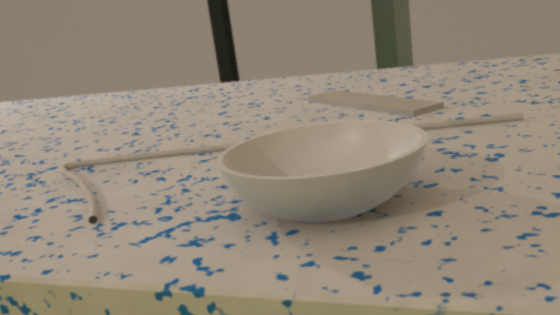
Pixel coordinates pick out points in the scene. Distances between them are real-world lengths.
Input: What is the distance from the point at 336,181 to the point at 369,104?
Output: 0.263 metres
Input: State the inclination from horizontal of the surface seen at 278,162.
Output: 53°
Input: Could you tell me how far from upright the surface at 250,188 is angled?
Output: 22°
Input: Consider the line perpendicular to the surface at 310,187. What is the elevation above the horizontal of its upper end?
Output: 18°
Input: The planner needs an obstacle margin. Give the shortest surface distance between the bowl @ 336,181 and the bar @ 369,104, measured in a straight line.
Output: 0.133 metres
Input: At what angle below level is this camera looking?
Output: 15°
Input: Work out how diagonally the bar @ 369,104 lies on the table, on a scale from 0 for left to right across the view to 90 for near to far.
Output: 59°
